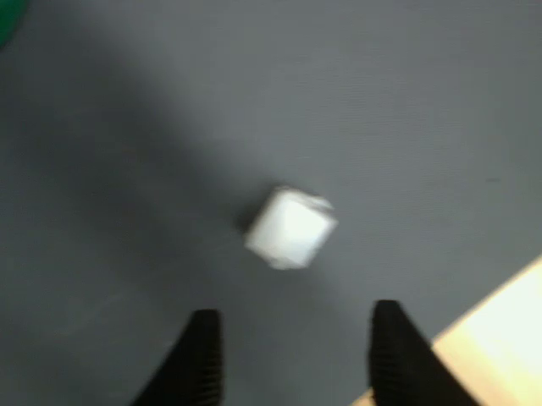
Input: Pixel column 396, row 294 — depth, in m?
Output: 0.19 m
